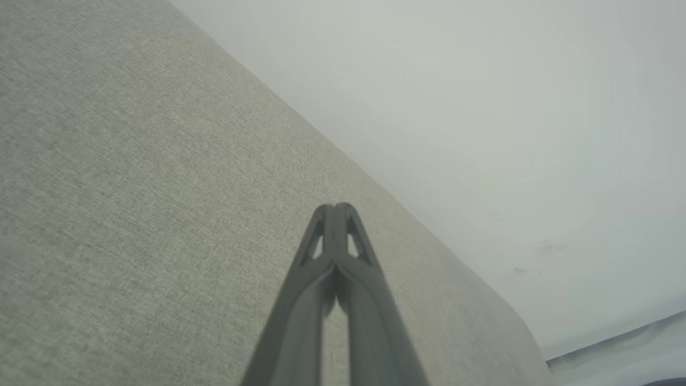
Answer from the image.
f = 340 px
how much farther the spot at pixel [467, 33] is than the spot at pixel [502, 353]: 11.8 cm
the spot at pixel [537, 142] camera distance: 64.2 cm
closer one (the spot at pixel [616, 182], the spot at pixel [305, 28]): the spot at pixel [305, 28]
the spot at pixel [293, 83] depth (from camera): 59.7 cm
